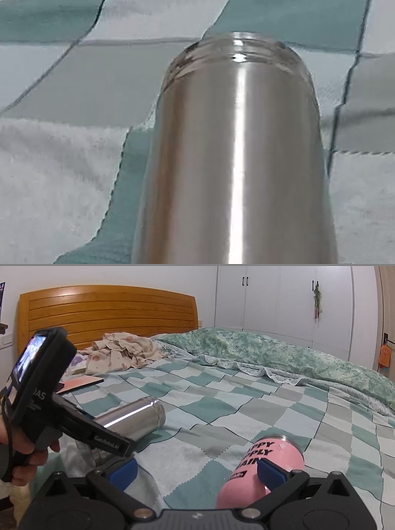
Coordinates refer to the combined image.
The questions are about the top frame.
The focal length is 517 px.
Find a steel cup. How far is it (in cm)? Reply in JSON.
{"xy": [232, 227], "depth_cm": 12.3}
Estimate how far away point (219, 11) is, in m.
0.35
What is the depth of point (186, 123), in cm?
14.9
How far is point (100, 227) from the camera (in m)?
0.22
